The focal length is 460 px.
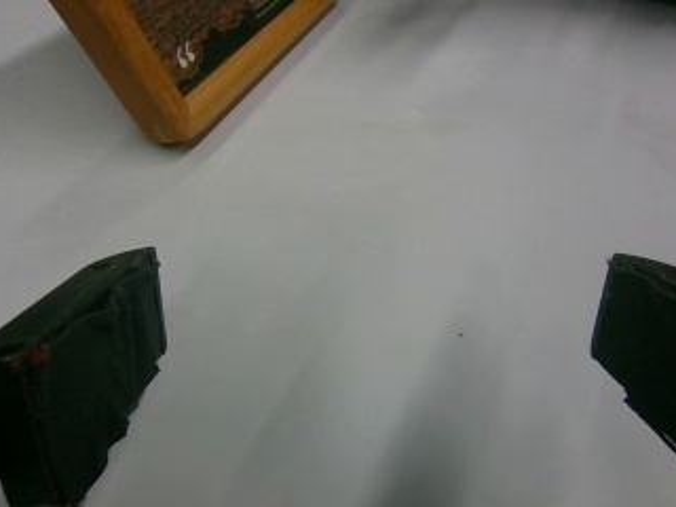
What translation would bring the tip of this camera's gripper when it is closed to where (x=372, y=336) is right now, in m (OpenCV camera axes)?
(0.002, 0.019, 0.035)

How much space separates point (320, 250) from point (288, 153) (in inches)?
2.15

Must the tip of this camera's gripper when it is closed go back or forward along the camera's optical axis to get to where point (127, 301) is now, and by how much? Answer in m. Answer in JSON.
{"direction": "back", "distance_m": 0.041}

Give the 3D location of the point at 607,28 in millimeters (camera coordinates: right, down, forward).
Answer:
(174, -145, 294)

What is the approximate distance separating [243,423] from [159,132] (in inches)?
4.67

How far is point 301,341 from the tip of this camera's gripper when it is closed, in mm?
43

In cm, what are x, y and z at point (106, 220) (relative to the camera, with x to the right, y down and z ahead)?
(-8.6, -1.2, 16.9)

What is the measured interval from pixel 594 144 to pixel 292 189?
0.148m

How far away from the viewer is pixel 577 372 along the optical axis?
146mm

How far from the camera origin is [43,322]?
63 millimetres

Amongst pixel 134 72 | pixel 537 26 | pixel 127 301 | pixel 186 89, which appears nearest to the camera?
pixel 127 301

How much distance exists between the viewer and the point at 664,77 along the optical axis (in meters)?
0.263

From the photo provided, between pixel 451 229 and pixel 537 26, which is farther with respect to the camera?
pixel 537 26

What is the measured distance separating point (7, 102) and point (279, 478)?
206 millimetres

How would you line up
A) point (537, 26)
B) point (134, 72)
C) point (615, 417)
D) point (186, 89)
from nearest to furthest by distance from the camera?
point (615, 417), point (134, 72), point (186, 89), point (537, 26)

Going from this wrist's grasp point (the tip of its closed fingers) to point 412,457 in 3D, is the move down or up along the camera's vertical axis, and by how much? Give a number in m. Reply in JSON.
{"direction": "down", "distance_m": 0.049}

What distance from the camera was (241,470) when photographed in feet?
0.399

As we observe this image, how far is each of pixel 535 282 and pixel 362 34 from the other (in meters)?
0.179

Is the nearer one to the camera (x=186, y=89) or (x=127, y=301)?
(x=127, y=301)

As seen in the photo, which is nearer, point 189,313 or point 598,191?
point 189,313

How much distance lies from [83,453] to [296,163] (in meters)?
0.147

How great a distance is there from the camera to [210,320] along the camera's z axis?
14.8 centimetres

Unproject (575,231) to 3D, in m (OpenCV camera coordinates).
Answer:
(0.095, -0.009, 0.184)

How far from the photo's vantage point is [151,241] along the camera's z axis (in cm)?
16.5

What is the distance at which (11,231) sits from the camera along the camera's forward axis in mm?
164

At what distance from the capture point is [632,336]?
7.9 centimetres

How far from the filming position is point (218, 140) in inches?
7.92
